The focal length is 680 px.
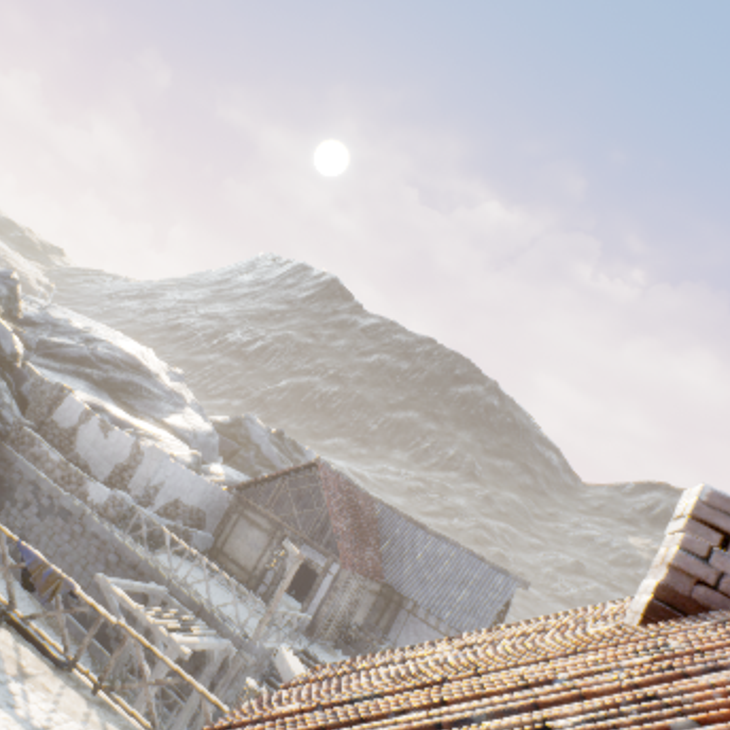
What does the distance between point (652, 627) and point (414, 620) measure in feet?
88.1

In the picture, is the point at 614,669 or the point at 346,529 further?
the point at 346,529

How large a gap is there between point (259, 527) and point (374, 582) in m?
5.60

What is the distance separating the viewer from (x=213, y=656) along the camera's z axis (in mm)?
19409

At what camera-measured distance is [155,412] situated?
39.0 meters

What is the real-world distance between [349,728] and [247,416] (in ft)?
152

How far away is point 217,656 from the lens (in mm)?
19523

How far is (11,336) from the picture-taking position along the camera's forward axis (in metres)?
28.9

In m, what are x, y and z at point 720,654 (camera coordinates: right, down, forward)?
(1.57, 1.32, 3.49)

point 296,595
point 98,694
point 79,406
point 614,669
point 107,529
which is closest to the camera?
point 614,669

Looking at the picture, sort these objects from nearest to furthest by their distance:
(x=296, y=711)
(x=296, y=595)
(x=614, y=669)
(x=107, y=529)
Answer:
1. (x=614, y=669)
2. (x=296, y=711)
3. (x=107, y=529)
4. (x=296, y=595)

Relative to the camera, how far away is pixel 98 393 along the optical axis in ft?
118

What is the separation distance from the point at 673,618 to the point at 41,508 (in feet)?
78.5

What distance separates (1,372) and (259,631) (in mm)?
16600

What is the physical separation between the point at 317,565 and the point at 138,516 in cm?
717

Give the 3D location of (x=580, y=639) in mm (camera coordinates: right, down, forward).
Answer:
(1480, 1977, 5326)

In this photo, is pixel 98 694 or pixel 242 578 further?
pixel 242 578

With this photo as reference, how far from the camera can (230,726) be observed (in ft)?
15.8

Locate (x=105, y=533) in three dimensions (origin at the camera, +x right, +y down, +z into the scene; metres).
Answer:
(-9.23, 5.96, 22.87)

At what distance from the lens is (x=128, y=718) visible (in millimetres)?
11158

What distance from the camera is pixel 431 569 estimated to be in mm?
31283

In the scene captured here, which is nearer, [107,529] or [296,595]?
[107,529]

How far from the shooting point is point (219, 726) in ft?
15.8
